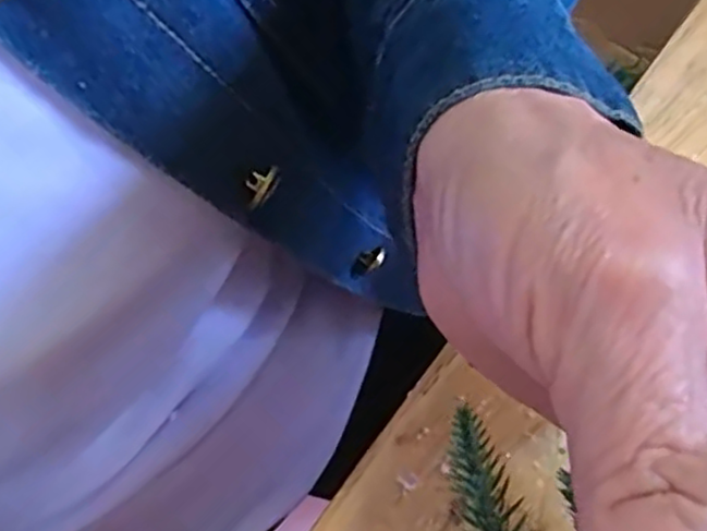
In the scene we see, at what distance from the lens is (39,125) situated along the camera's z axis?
0.605 feet

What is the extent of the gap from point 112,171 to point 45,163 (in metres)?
0.014

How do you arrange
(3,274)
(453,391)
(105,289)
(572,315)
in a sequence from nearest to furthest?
1. (572,315)
2. (3,274)
3. (105,289)
4. (453,391)

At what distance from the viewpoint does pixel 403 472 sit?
0.244 m

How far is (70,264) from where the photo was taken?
0.672 ft

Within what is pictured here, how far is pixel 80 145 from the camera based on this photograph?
18.9 centimetres

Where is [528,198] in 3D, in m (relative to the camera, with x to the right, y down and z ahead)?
(0.028, -0.011, 0.117)

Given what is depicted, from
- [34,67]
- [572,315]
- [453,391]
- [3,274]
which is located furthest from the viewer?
[453,391]

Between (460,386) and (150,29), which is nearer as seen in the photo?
(150,29)

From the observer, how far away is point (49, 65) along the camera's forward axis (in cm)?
17.7

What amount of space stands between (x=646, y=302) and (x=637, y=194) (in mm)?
19

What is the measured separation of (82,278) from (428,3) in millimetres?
114

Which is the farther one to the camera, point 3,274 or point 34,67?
point 3,274

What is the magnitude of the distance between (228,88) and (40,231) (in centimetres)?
5.7

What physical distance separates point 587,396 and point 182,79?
0.431ft

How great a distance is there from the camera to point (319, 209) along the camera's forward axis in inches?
10.51

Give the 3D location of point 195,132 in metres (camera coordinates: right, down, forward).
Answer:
(-0.039, -0.034, 0.201)

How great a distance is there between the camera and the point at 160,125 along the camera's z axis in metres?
0.193

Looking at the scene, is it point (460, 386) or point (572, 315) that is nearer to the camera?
point (572, 315)

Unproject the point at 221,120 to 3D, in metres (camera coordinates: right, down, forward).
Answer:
(-0.033, -0.038, 0.205)

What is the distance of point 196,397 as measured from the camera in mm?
307

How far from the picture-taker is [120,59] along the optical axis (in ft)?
0.588

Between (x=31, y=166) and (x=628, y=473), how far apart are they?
0.496 ft
